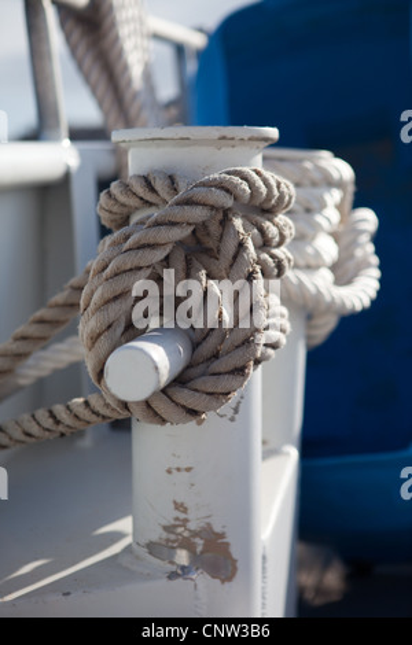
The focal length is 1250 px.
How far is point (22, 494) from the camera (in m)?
1.523
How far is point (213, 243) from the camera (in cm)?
118.4
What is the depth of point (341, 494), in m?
1.947
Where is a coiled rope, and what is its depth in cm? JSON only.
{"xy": [327, 240], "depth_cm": 164.5}
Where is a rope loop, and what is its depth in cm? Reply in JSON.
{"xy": [195, 253], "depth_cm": 119.0}
